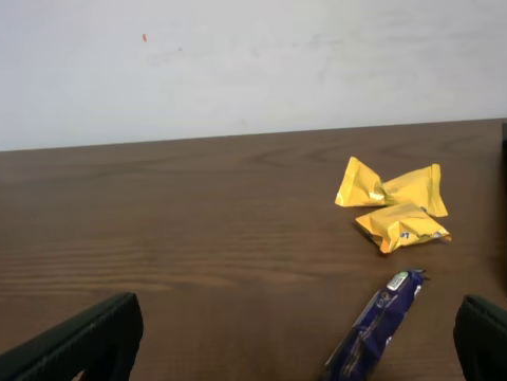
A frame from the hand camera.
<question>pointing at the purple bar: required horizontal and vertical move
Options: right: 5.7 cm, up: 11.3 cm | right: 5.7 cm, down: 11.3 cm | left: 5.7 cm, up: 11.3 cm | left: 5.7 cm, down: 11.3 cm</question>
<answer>right: 5.7 cm, down: 11.3 cm</answer>
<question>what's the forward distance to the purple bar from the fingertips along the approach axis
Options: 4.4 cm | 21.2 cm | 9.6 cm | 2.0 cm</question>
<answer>9.6 cm</answer>
